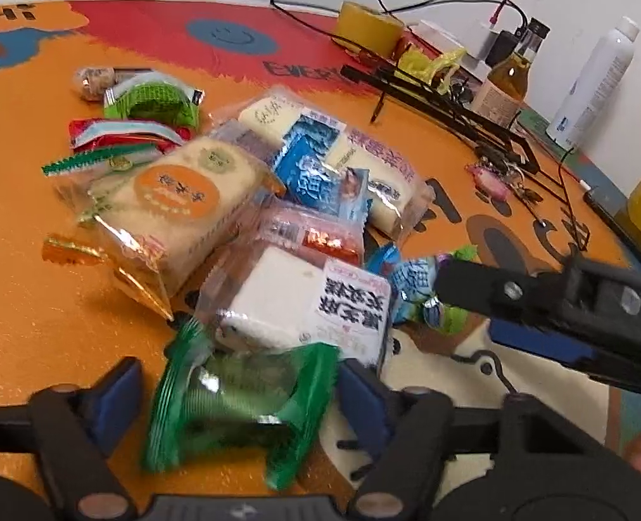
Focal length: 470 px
Out of the point at (x=612, y=415) and the point at (x=523, y=129), closest to the camera is the point at (x=612, y=415).
The depth gap between the point at (x=215, y=392) and the farther point at (x=450, y=391) is 3 in.
Measured point to point, the point at (x=523, y=129) and the point at (x=473, y=376) are 19 in apart.
The distance from the point at (x=450, y=391) to the point at (x=423, y=469) is 6 in.
The distance of the point at (x=612, y=415) from the point at (x=520, y=215) is about 8 in.
The distance between the lens and the point at (x=473, y=376) is 9 in.
